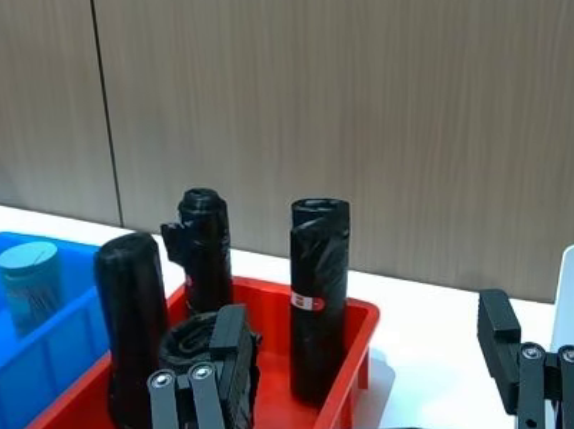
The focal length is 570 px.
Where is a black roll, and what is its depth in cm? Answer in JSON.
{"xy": [319, 236], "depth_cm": 41.7}
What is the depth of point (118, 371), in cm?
37.7
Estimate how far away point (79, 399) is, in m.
0.37
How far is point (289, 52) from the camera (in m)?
0.60
